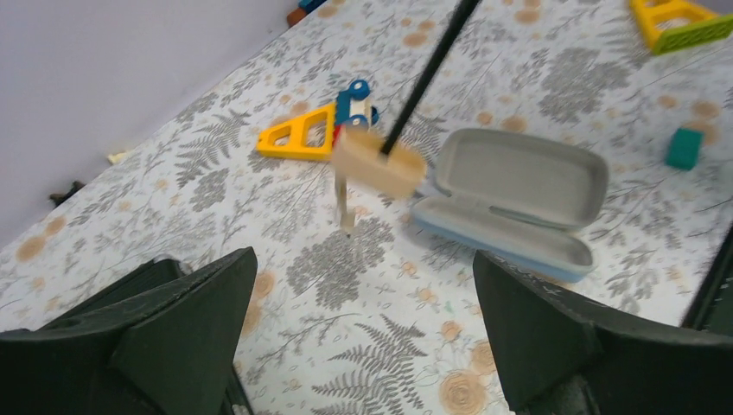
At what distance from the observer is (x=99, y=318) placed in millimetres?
79

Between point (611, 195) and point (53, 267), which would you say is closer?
point (611, 195)

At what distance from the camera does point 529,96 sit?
50.3 centimetres

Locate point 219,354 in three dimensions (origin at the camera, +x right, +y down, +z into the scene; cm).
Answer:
(-4.6, 4.5, 11.5)

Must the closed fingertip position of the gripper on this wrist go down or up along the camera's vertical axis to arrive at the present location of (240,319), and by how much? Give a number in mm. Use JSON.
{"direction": "down", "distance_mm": 20}

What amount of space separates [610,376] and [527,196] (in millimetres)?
373

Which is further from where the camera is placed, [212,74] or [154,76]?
[212,74]

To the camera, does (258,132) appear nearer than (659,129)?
No

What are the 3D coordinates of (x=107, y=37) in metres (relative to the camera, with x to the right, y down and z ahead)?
(-0.361, -0.241, 0.508)

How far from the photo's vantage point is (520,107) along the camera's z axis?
49.5 centimetres

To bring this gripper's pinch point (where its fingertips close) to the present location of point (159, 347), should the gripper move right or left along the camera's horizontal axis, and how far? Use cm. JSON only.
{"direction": "left", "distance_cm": 4.5}

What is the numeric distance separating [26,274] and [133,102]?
0.283m

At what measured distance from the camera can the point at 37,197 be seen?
0.542 metres

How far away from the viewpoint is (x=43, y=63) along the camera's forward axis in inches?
18.57

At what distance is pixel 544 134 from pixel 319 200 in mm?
296

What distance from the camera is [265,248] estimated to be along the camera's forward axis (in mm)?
448

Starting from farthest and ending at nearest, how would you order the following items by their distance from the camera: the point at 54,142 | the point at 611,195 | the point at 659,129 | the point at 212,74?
1. the point at 212,74
2. the point at 54,142
3. the point at 659,129
4. the point at 611,195

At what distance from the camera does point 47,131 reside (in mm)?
510

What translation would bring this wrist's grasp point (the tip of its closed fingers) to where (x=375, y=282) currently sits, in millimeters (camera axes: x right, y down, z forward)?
(10, 57, 252)

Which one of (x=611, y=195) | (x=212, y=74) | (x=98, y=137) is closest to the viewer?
(x=611, y=195)

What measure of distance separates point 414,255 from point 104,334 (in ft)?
1.174

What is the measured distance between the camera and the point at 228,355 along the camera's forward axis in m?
0.123

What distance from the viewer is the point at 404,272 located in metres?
0.401

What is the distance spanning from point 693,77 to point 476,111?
0.275m

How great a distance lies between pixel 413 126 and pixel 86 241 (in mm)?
475

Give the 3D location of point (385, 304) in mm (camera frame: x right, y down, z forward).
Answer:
(17, 97, 386)

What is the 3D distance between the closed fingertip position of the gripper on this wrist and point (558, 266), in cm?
24.2
